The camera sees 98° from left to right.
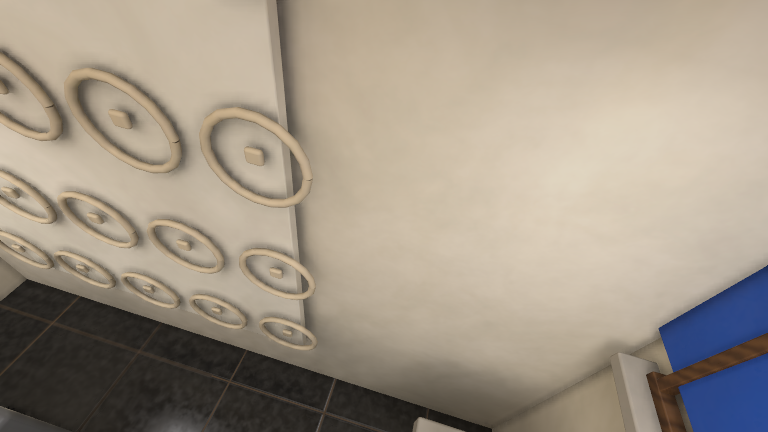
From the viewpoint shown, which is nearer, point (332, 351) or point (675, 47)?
point (675, 47)

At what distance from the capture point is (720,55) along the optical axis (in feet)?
1.67

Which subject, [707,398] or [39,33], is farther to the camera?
[707,398]

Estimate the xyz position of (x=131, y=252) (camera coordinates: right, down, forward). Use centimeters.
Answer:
(-103.9, 15.0, 137.0)

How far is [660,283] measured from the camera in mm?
862

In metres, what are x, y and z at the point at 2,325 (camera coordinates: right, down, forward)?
(-2.339, 0.671, 2.042)

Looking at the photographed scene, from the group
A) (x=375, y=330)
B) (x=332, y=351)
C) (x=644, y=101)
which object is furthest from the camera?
(x=332, y=351)

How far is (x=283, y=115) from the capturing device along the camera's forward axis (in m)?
0.73

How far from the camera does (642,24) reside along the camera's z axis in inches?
19.87

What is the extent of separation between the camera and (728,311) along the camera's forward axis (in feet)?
2.63

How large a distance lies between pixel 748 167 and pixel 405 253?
0.77m

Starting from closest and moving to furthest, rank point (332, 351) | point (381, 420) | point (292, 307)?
point (292, 307) < point (332, 351) < point (381, 420)

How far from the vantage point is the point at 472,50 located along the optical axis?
23.16 inches

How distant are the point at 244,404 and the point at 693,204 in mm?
2217

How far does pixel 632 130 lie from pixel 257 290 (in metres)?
1.28

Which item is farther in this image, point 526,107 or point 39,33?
point 39,33

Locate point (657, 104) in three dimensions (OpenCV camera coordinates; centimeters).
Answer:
(47.2, -19.3, 57.5)

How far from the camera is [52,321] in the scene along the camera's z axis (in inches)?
82.52

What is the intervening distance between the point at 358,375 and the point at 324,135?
5.286 ft

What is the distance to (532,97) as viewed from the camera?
2.029ft

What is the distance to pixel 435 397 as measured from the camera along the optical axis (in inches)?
74.23

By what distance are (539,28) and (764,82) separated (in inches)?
13.89

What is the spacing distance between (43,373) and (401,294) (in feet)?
7.26
